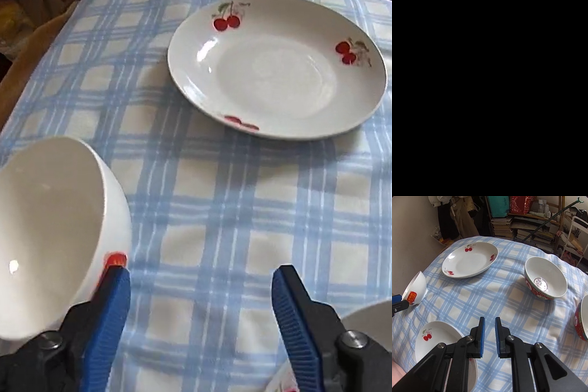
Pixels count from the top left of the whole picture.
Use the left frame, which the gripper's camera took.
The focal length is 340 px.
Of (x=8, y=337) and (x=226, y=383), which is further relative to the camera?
(x=226, y=383)

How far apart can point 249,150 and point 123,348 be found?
0.542ft

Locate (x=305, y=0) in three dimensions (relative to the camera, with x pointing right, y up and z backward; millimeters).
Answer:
(110, 196, -296)

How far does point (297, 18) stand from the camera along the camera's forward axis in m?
0.304

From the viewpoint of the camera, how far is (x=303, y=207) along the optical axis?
0.747 ft

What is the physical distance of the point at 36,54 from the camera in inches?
15.63

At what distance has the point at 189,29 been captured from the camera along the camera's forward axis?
292 millimetres

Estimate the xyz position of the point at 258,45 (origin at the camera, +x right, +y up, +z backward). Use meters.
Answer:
(0.060, 0.144, -0.304)

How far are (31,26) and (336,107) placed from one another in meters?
0.930

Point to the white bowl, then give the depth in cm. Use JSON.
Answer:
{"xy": [39, 235], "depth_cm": 24.0}

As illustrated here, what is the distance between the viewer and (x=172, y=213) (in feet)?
0.788

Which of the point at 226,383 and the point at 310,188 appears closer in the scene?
the point at 226,383

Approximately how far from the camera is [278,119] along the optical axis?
0.263m

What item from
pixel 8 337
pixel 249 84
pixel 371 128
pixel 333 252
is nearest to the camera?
pixel 8 337

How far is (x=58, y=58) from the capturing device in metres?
0.348

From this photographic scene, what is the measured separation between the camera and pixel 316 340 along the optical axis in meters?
0.075

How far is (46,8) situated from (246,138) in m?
0.879

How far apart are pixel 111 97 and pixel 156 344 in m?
0.211
